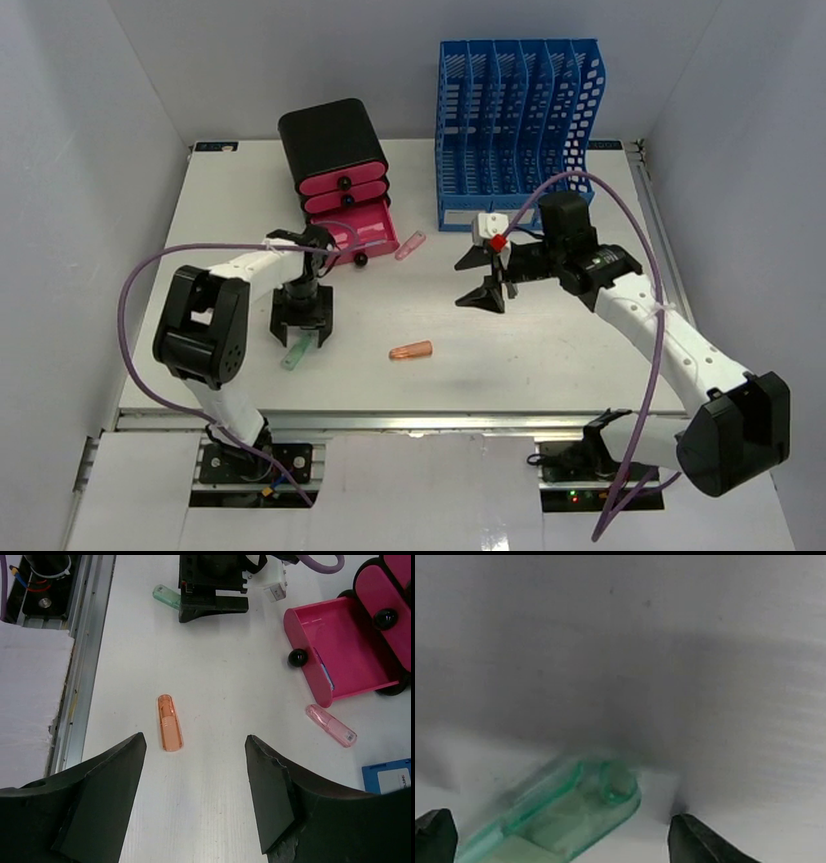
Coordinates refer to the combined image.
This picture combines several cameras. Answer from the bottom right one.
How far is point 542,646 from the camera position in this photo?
11.0 centimetres

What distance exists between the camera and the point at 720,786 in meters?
0.137

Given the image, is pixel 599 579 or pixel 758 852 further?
pixel 758 852

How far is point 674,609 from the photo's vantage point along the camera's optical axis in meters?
0.100

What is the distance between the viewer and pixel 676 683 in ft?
0.372

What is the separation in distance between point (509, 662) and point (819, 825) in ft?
0.307

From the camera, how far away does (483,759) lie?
0.140m

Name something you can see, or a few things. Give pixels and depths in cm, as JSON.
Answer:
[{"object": "green capsule", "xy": [546, 825], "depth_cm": 14.1}]

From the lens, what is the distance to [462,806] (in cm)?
15.9

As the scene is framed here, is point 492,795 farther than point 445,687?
Yes

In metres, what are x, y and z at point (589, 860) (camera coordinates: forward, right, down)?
(0.175, -0.011, 0.052)

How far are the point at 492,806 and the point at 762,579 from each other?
0.338ft

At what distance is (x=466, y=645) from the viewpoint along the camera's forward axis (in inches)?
4.39

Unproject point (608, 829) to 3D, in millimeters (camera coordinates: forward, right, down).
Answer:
(142, -3, 33)

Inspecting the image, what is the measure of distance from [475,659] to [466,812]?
6.7 centimetres

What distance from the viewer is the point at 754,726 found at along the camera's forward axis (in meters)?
0.120

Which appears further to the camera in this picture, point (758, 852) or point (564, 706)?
point (758, 852)
